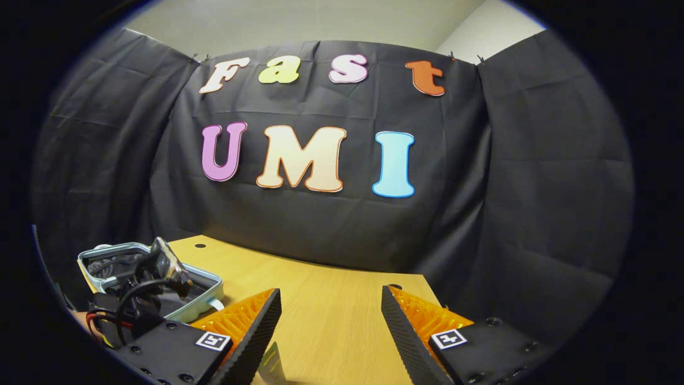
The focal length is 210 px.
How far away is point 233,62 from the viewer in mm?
825

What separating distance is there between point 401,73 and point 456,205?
2.494ft

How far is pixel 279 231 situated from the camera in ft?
2.60

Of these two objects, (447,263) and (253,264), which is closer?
(253,264)

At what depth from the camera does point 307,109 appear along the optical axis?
0.80 meters

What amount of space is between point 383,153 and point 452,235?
1.669ft

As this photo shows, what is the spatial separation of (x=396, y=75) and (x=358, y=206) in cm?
74.5

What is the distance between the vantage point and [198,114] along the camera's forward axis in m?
0.78

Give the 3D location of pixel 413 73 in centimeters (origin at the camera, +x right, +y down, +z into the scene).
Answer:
(36.7, -69.2, 80.4)

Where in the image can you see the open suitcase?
[207,286]

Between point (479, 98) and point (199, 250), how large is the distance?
5.310ft

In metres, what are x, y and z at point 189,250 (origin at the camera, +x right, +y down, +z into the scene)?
(-0.669, 0.281, 0.661)

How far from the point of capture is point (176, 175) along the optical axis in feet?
2.56

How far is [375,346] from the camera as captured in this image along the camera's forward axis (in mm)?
305

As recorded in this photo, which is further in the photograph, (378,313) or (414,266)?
(414,266)

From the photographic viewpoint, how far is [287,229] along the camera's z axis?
31.12 inches

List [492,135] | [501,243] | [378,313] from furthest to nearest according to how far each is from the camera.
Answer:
1. [492,135]
2. [501,243]
3. [378,313]

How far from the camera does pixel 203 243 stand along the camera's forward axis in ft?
2.48
